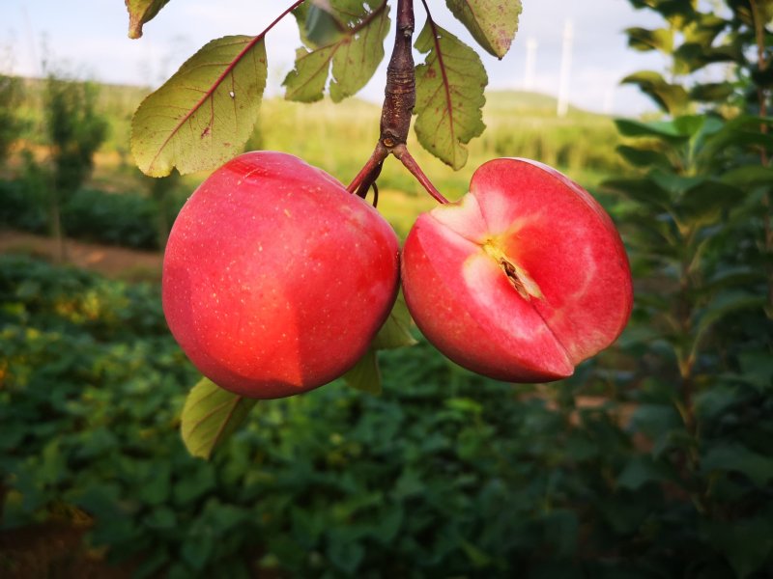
estimated depth of the halved apple @ x=518, y=274 - 0.339 m.
true distance the halved apple @ x=518, y=274 to the green leaf @ x=448, y=95 - 0.079 m.
gripper opening for the red apple @ x=276, y=277 - 0.077 m.
